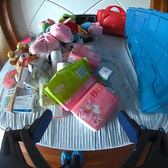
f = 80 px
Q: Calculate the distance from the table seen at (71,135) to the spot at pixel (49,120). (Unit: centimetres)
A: approximately 14 cm
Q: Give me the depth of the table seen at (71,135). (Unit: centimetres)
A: approximately 19 cm
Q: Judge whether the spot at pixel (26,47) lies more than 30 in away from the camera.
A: no
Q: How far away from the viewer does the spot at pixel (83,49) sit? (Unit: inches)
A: approximately 12 in
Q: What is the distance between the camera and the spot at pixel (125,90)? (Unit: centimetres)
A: approximately 27 cm
